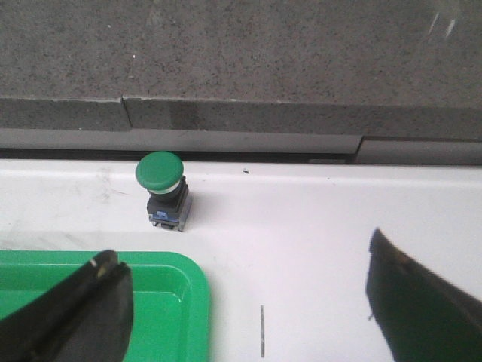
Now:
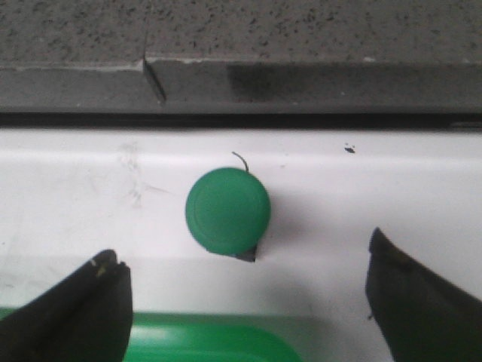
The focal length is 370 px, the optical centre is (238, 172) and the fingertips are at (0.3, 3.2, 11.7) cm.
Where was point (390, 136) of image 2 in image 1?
[271, 165]
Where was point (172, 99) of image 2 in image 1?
[135, 126]
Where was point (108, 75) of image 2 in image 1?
[101, 104]
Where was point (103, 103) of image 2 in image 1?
[95, 127]
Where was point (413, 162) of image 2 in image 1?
[285, 179]
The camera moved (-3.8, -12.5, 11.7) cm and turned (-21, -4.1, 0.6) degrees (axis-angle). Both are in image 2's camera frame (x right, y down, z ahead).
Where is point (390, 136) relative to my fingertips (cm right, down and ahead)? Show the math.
Match in image 1: (271, 165)
Lens distortion: small
Corrected for the turn = (271, 165) rotated by (21, 4.1, -0.6) degrees = (301, 21)
Parallax in y = 21 - 136 = -115 px
Pixels from centre = 21 - 172 = -151 px
Depth = (focal length * move down - pixels from centre * move ahead) / parallax = (370 * (-12.5) - (-151) * 11.7) / (-115) = (-4625 - (-1766.7)) / (-115) = -2858.3 / (-115) = 24.9 cm
Right of the camera = (x - centre x) * depth / focal length = (390 - 238) * 24.9 / 370 = 10.2 cm
Down from the camera = (y - centre y) * depth / focal length = (136 - 172) * 24.9 / 370 = -2.4 cm
Offset = (right, down, depth) - fingertips = (10.2, -2.4, 24.9) - (0.3, 3.2, 11.7) = (9.9, -5.6, 13.2) cm
Between the fingers? no
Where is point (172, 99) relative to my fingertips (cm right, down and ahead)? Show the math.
Match in image 1: (135, 126)
Lens distortion: small
Corrected for the turn = (135, 126) rotated by (21, 4.1, -0.6) degrees = (151, -22)
Parallax in y = -22 - 99 = -121 px
Pixels from centre = -22 - 172 = -194 px
Depth = (focal length * move down - pixels from centre * move ahead) / parallax = (370 * (-12.5) - (-194) * 11.7) / (-121) = (-4625 - (-2269.8)) / (-121) = -2355.2 / (-121) = 19.5 cm
Right of the camera = (x - centre x) * depth / focal length = (172 - 238) * 19.5 / 370 = -3.5 cm
Down from the camera = (y - centre y) * depth / focal length = (99 - 172) * 19.5 / 370 = -3.8 cm
Offset = (right, down, depth) - fingertips = (-3.5, -3.8, 19.5) - (0.3, 3.2, 11.7) = (-3.8, -7.0, 7.8) cm
Between the fingers? no
